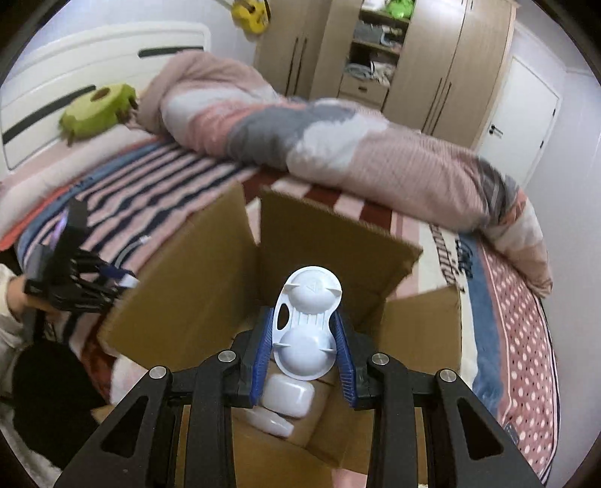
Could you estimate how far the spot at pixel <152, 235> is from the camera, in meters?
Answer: 0.35
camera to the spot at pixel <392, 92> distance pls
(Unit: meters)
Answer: 1.45
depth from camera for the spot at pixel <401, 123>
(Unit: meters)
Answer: 1.58
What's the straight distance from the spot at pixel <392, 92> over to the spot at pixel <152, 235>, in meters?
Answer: 2.00
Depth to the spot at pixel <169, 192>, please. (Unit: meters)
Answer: 0.45
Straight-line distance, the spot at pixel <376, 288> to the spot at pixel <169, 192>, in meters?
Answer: 0.48
